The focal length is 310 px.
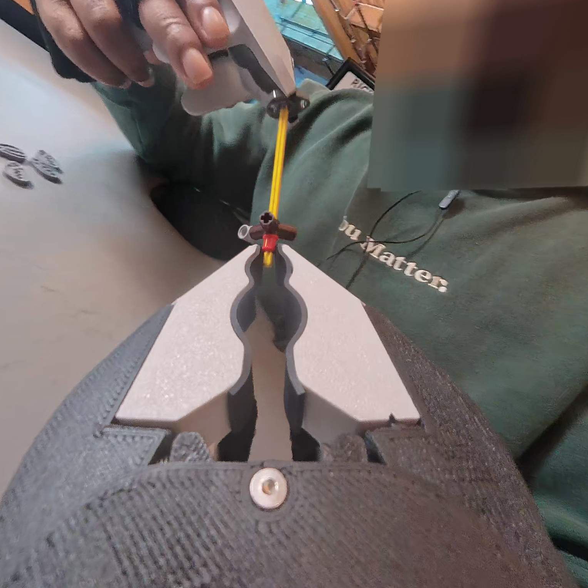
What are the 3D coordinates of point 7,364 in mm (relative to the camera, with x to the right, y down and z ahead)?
(-121, 30, 123)

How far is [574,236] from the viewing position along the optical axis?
258mm

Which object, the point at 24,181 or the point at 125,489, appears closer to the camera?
the point at 125,489

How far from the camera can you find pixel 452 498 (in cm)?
5.7

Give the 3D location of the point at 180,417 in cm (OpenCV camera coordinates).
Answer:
(-2.4, 2.5, 6.4)

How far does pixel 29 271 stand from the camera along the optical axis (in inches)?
6.29

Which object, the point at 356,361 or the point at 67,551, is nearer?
the point at 67,551

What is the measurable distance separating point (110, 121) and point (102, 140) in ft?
0.341

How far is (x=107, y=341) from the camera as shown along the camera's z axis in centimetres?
16.8

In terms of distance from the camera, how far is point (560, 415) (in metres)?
0.240

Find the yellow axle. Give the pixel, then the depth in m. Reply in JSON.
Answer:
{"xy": [279, 162], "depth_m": 0.160}

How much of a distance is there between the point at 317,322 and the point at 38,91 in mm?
457

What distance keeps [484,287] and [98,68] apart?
32.2 cm

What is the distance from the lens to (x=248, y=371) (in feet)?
0.249

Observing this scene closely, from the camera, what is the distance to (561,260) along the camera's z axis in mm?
258

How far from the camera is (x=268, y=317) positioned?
1.158 feet

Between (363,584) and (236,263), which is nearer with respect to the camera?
(363,584)

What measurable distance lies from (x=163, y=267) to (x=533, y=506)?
0.265 m

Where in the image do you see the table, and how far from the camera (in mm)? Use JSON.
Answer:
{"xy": [1, 286], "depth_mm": 142}
